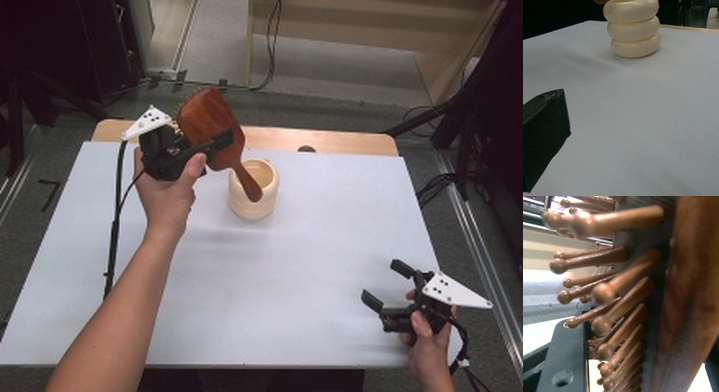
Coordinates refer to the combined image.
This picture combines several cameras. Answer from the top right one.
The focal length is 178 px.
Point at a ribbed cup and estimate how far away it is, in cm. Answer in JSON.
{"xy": [633, 29], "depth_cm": 31.2}
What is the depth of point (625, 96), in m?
0.245
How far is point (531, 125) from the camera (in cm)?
6.4
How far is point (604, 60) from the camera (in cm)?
35.7
